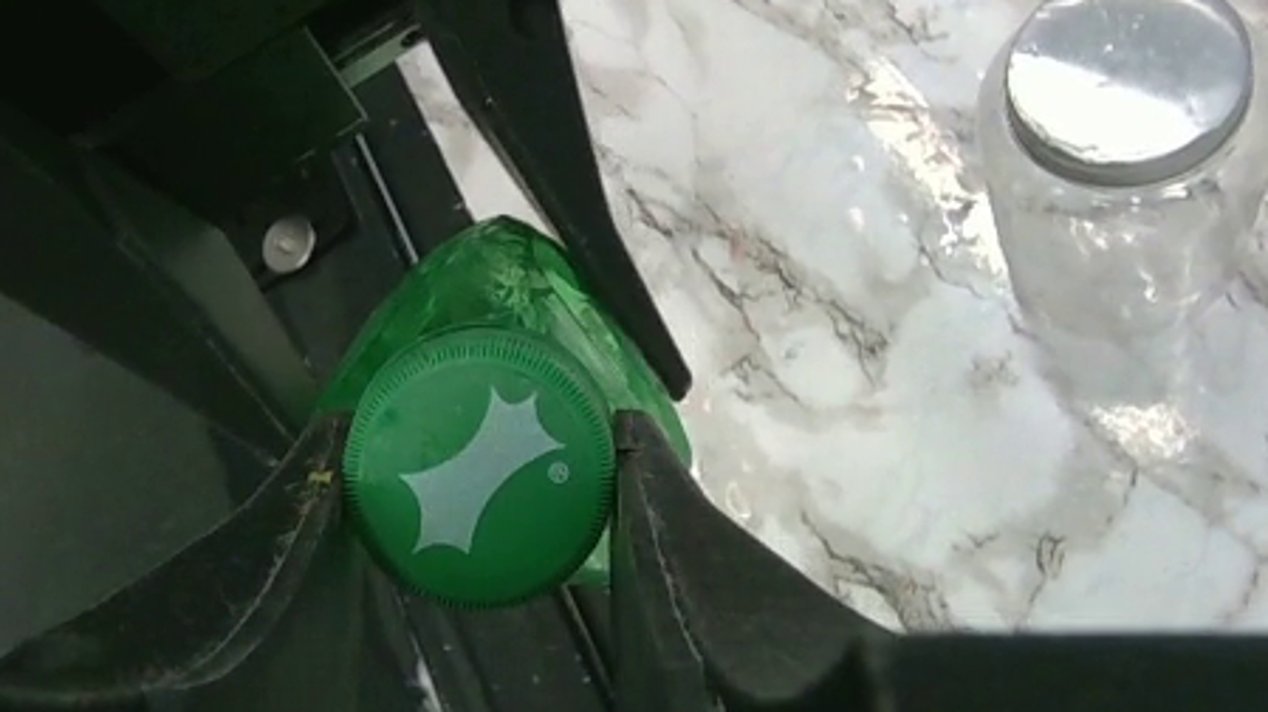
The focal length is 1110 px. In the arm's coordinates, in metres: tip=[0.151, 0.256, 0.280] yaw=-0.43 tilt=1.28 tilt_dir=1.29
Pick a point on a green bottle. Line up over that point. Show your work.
Green bottle: pixel (481, 385)
Spot straight below the gripper: (495, 432)
Error right in the image ≈ 0.016 m
Error up in the image ≈ -0.004 m
Image right, in the arm's axes = (cos(yaw), sin(yaw)) = (cos(-0.43), sin(-0.43)) = (0.909, -0.417)
Image up, in the arm's axes = (-sin(yaw), cos(yaw)) = (0.417, 0.909)
Move = error right × image right + error up × image up = 0.016 × (0.909, -0.417) + (-0.004) × (0.417, 0.909) = (0.013, -0.010) m
Goal = tip + move = (0.151, 0.256) + (0.013, -0.010) = (0.164, 0.246) m
Length of the move = √(0.013² + (-0.010)²) = 0.016 m
Lined up to begin with (within 0.02 m)? 0.016 < 0.02, so yes
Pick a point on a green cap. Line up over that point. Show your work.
Green cap: pixel (481, 450)
Spot straight below the gripper: (495, 432)
Error right in the image ≈ 0.014 m
Error up in the image ≈ -0.010 m
Image right, in the arm's axes = (cos(yaw), sin(yaw)) = (cos(-0.43), sin(-0.43)) = (0.909, -0.417)
Image up, in the arm's axes = (-sin(yaw), cos(yaw)) = (0.417, 0.909)
Move = error right × image right + error up × image up = 0.014 × (0.909, -0.417) + (-0.010) × (0.417, 0.909) = (0.009, -0.015) m
Goal = tip + move = (0.151, 0.256) + (0.009, -0.015) = (0.160, 0.241) m
Length of the move = √(0.009² + (-0.015)²) = 0.017 m
Lined up to begin with (within 0.02 m)? 0.017 < 0.02, so yes
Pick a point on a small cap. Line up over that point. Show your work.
Small cap: pixel (1133, 66)
Spot straight below the gripper: (495, 432)
Error right in the image ≈ 0.097 m
Error up in the image ≈ 0.104 m
Image right, in the arm's axes = (cos(yaw), sin(yaw)) = (cos(-0.43), sin(-0.43)) = (0.909, -0.417)
Image up, in the arm's axes = (-sin(yaw), cos(yaw)) = (0.417, 0.909)
Move = error right × image right + error up × image up = 0.097 × (0.909, -0.417) + 0.104 × (0.417, 0.909) = (0.132, 0.054) m
Goal = tip + move = (0.151, 0.256) + (0.132, 0.054) = (0.283, 0.310) m
Length of the move = √(0.132² + 0.054²) = 0.143 m
Lined up to begin with (within 0.02 m)? 0.143 ≥ 0.02, so no
